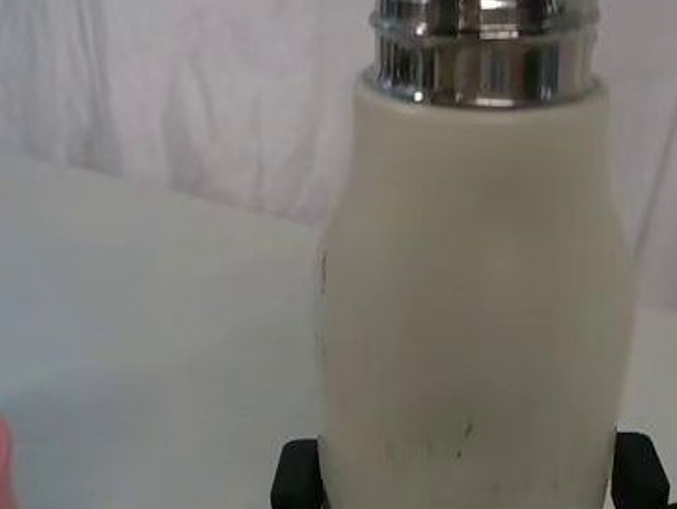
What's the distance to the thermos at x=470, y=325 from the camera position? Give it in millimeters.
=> 134mm.
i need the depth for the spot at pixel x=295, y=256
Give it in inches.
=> 20.8in.
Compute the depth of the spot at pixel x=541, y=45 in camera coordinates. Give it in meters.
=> 0.119m.
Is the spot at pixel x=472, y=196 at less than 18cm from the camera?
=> Yes.
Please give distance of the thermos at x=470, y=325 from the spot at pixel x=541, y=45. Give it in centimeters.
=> 5.1cm.
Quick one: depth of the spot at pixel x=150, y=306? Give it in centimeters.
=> 47.6cm.
